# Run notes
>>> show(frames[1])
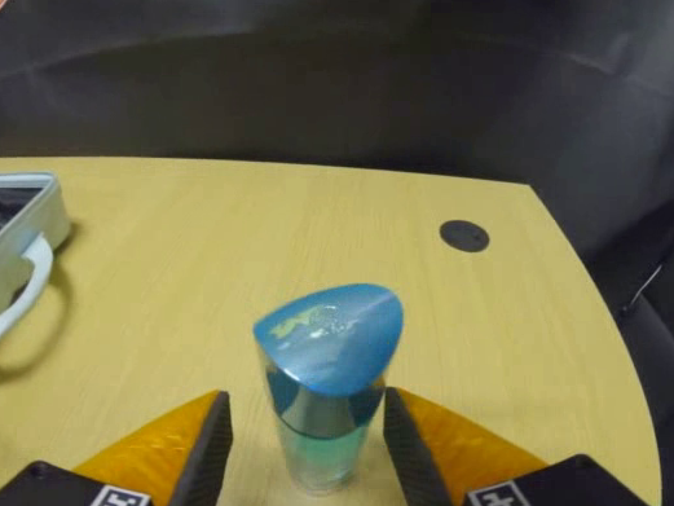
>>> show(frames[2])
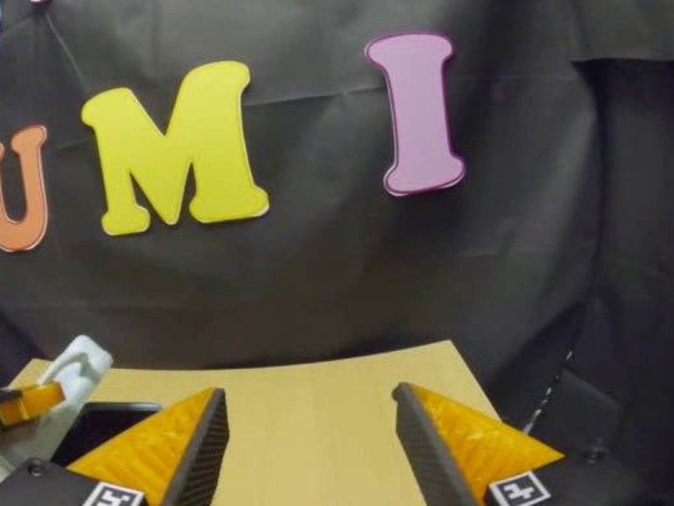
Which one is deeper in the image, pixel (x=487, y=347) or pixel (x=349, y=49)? Pixel (x=487, y=347)
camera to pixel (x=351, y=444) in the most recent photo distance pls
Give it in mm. 604 mm
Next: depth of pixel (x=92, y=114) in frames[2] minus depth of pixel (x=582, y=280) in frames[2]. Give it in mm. -195 mm
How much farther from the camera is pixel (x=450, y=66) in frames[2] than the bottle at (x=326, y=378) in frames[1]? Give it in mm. 543 mm
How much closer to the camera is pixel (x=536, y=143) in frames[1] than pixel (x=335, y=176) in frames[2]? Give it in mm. 190 mm
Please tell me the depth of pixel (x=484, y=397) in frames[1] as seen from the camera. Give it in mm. 259 mm
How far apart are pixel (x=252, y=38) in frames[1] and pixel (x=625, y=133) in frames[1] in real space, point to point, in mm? 539 mm
